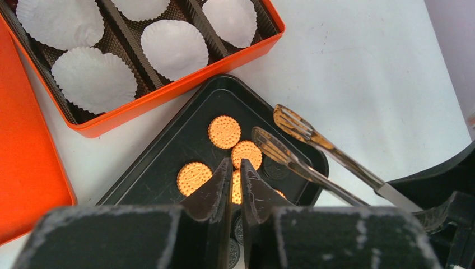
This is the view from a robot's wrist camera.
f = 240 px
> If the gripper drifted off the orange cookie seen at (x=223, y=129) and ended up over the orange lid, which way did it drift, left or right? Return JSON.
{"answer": "left"}
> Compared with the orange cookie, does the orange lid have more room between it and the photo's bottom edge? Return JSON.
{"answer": "no"}
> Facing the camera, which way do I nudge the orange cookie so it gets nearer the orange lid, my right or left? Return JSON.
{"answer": "right"}
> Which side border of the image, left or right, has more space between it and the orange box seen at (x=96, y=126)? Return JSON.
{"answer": "right"}
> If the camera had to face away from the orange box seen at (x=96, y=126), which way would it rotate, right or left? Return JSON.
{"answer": "right"}
